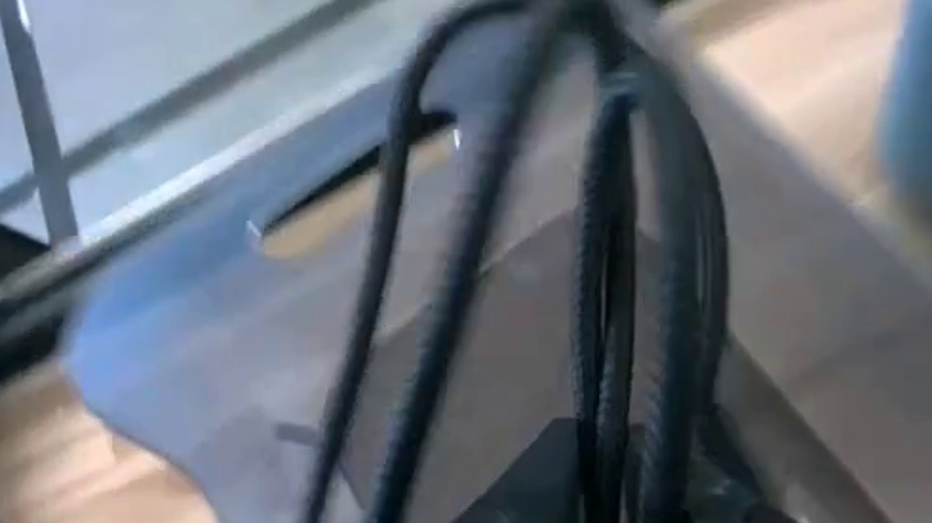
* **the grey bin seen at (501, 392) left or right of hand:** Left.
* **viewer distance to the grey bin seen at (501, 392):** 19.8 cm.
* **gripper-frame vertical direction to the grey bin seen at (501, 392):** Down.
